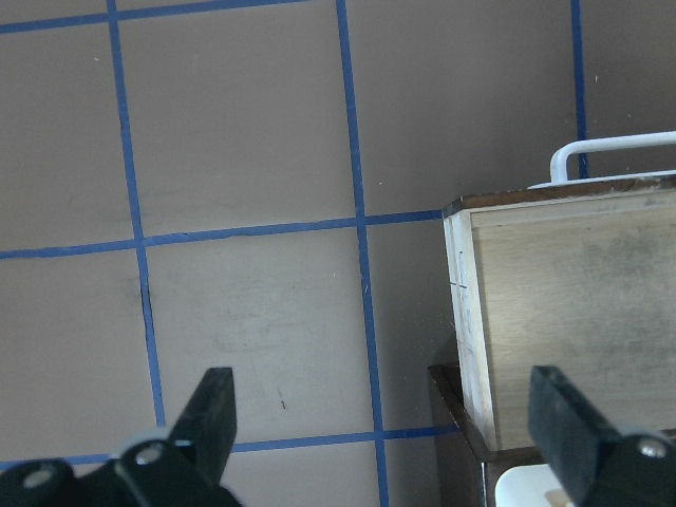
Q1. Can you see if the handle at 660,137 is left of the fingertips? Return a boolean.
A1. False

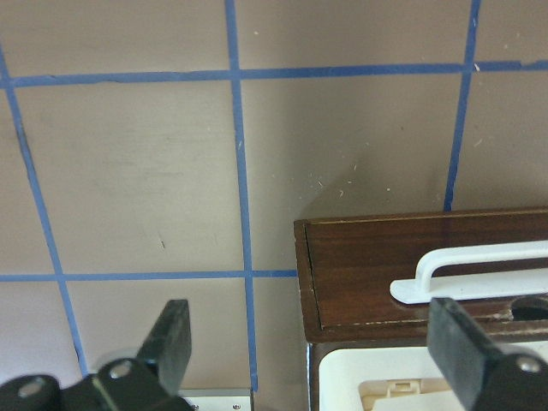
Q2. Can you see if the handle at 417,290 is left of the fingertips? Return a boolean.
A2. False

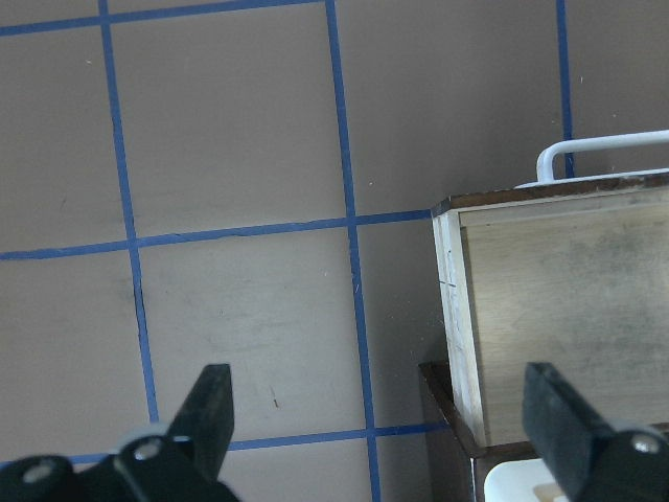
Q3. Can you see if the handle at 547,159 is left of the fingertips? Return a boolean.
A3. False

